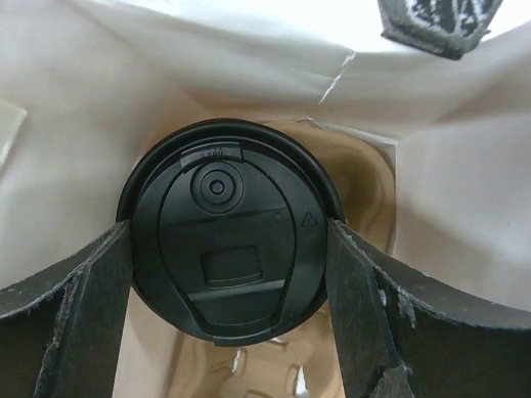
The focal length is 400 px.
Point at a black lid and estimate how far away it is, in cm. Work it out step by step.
Pixel: (227, 203)
Opposite edges: (203, 337), (250, 123)
Size in pixels = √((250 − 203)² + (337 − 123)²) = 219 px
Actual size ≈ 7.9 cm
Depth = focal length × actual size / size in pixels = 400 × 7.9 / 219 = 14.4 cm
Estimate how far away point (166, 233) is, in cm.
14.6
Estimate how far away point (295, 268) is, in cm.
14.4
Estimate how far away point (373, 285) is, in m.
0.10
